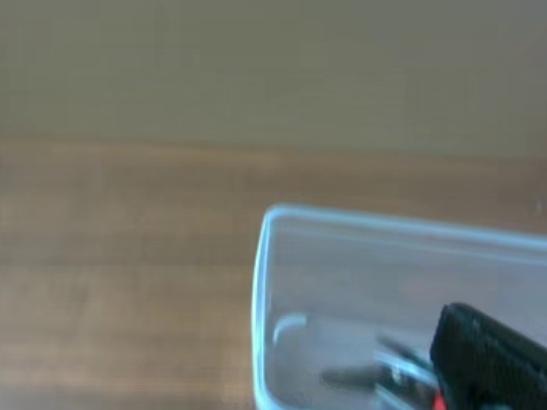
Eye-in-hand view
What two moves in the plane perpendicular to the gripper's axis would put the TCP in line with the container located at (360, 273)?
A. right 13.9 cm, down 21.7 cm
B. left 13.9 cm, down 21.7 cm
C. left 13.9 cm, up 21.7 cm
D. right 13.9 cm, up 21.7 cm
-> A
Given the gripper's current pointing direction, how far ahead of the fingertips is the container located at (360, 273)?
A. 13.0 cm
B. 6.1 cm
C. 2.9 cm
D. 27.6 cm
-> D
